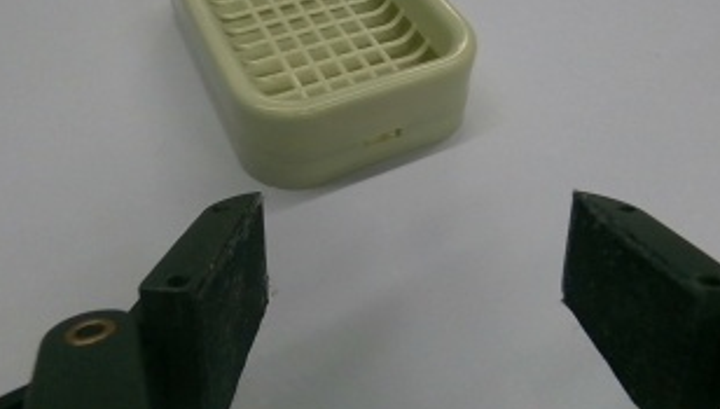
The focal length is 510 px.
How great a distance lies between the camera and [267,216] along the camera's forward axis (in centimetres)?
16.1

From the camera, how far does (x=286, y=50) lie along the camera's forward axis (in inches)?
7.45

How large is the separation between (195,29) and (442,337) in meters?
0.128

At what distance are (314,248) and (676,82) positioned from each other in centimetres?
16.7

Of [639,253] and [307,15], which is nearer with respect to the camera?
[639,253]

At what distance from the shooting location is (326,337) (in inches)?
5.49

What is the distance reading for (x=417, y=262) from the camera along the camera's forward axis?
0.154m

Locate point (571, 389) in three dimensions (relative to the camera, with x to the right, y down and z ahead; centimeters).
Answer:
(5.6, 4.9, 13.4)

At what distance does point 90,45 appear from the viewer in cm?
20.3

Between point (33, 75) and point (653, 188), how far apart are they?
23.1 cm

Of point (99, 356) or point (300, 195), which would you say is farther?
point (300, 195)

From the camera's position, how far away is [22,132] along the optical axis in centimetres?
17.6

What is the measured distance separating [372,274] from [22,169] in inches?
4.75

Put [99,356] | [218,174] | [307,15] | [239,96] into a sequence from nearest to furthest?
[99,356] < [239,96] < [218,174] < [307,15]

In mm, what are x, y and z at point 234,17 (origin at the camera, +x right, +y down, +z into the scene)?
(-47, -71, 191)

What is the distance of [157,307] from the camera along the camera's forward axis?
0.068 meters

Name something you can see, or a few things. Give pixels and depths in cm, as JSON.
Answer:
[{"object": "dish", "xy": [323, 43], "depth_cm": 18.4}]

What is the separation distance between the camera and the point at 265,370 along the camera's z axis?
133 millimetres
